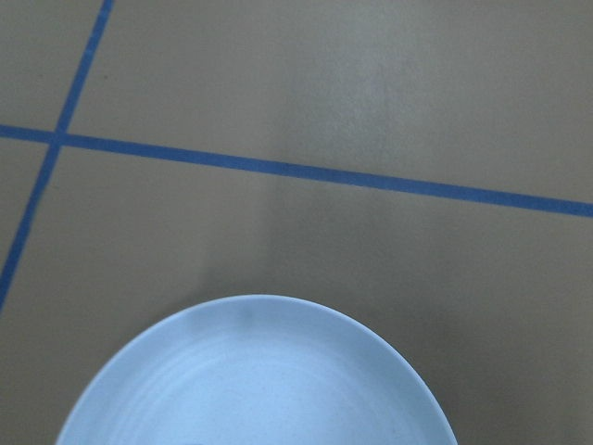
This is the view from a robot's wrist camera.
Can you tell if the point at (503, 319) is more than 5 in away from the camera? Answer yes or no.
yes
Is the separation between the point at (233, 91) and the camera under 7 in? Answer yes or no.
no
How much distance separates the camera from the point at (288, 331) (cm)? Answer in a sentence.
In this image, the depth of the point at (288, 331) is roughly 26 cm.
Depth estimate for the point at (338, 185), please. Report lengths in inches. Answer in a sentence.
Measured from the camera, the point at (338, 185) is 12 in away.
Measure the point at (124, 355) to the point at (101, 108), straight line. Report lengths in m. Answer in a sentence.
As the crow flies, the point at (124, 355) to the point at (101, 108) is 0.19 m.
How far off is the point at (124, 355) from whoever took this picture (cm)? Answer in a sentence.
From the lens, the point at (124, 355) is about 25 cm away.
